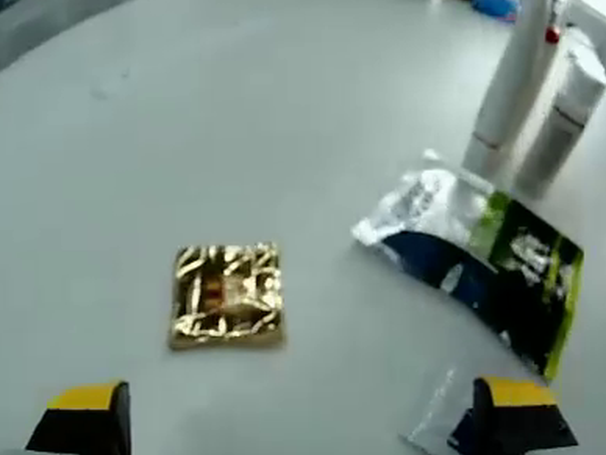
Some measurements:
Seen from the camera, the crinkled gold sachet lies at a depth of 7.0 in.
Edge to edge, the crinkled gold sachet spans 2.4 in.
